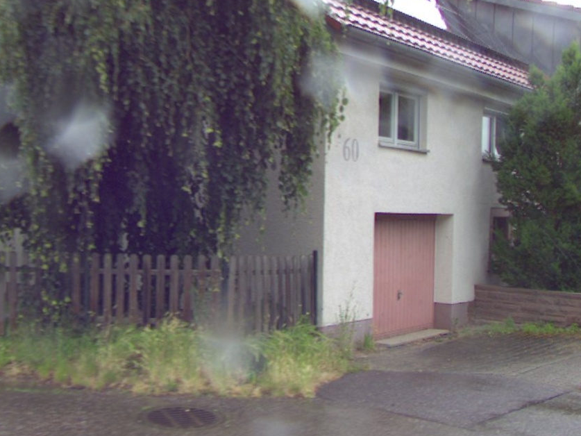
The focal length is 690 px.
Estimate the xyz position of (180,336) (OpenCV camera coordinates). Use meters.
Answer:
(-1.17, 1.22, 7.32)

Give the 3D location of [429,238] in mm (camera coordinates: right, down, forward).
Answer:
(2230, 331, 12242)

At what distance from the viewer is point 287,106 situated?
23.0 feet

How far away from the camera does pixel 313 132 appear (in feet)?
25.0

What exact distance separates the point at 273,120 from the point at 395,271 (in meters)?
4.68

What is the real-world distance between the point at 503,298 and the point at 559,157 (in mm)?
2430

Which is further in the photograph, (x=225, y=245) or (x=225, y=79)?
(x=225, y=245)

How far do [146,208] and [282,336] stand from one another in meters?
2.33

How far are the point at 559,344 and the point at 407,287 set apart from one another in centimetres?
234

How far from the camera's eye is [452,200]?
1228cm

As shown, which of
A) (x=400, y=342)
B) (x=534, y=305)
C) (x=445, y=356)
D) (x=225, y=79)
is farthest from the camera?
(x=534, y=305)

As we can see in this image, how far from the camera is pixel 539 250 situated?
492 inches

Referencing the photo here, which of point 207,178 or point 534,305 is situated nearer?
point 207,178

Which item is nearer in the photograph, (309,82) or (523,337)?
(309,82)

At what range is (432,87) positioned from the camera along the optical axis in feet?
38.3

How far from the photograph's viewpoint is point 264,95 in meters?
7.23

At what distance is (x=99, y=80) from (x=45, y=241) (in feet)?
7.50

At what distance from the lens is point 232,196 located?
9038 mm

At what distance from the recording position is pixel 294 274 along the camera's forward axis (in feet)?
30.2

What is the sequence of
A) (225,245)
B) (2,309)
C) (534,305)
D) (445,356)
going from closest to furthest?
1. (2,309)
2. (225,245)
3. (445,356)
4. (534,305)

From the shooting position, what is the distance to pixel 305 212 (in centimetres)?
955

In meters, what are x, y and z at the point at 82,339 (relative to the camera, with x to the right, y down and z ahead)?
(-2.41, 1.38, 7.73)

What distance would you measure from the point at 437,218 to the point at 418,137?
1611 millimetres
